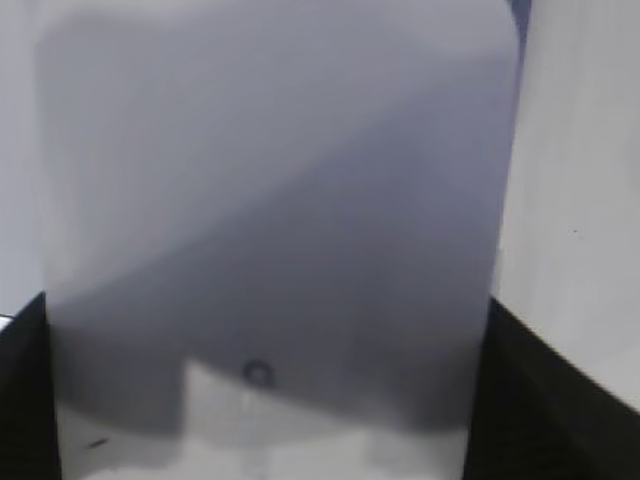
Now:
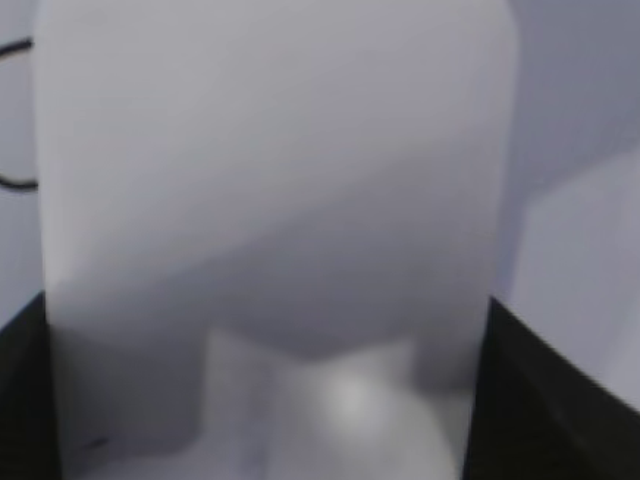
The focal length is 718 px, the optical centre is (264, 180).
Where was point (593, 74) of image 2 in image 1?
out of view
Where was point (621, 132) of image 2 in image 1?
out of view
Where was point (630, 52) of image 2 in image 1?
out of view
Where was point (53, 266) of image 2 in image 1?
moved
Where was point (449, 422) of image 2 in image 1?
moved
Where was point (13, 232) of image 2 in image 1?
out of view
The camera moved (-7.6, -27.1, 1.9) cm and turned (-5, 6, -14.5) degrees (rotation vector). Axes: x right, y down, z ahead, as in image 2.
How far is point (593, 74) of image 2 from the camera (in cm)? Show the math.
Match in image 1: out of view, so can't triangulate
Estimated depth ≈ 15.6 cm
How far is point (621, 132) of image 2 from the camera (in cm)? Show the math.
Match in image 1: out of view, so can't triangulate
Estimated depth ≈ 15.8 cm
